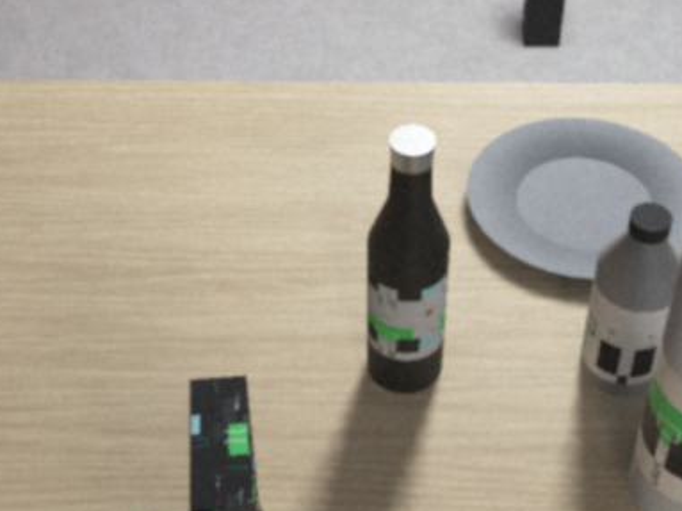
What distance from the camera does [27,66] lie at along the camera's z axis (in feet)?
9.452

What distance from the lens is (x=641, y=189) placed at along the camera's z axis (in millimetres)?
1167

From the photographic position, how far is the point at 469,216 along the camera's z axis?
3.775 feet

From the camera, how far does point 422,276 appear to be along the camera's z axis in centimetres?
92.0
